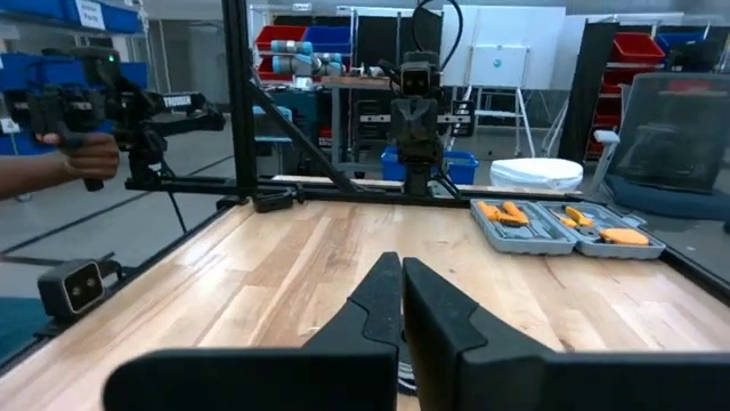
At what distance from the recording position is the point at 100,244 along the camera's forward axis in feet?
7.18

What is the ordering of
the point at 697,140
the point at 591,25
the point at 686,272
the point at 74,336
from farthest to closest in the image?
1. the point at 591,25
2. the point at 697,140
3. the point at 686,272
4. the point at 74,336

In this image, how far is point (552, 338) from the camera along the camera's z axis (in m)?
0.37

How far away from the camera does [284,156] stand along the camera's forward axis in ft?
9.08

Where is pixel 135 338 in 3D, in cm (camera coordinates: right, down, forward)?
(-22.5, 12.7, 35.5)

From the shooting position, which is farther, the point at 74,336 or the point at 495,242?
the point at 495,242

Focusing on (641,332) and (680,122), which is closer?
(641,332)

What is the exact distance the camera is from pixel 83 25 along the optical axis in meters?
3.17

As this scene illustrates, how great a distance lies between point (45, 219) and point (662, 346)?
10.842ft

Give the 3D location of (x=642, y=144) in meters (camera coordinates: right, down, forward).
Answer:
(1.546, -0.354, 2.047)

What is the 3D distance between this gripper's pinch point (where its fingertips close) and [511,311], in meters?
0.36

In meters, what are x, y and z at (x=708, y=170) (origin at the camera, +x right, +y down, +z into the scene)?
(1.795, -0.194, 1.918)

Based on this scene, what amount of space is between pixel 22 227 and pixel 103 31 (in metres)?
2.12

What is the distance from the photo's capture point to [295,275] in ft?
1.57

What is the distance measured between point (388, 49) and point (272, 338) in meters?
4.47

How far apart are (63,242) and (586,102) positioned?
4838 millimetres

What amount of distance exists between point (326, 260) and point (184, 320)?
196 mm

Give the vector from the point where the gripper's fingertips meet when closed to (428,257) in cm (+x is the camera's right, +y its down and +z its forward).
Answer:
(7.9, 5.4, 43.0)

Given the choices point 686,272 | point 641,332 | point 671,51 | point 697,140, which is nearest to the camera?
point 641,332

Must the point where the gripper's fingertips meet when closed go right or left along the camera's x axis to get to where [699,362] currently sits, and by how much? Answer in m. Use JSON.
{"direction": "right", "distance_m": 0.021}

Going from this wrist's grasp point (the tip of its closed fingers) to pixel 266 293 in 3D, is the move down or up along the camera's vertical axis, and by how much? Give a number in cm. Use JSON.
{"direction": "down", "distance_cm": 8.4}

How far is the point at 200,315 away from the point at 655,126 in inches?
98.16

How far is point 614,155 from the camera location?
6.850 ft

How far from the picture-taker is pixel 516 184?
5.605ft

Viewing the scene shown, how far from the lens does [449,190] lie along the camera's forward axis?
0.76 metres

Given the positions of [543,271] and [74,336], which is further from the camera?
[543,271]

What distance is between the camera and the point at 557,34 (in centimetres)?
436.3
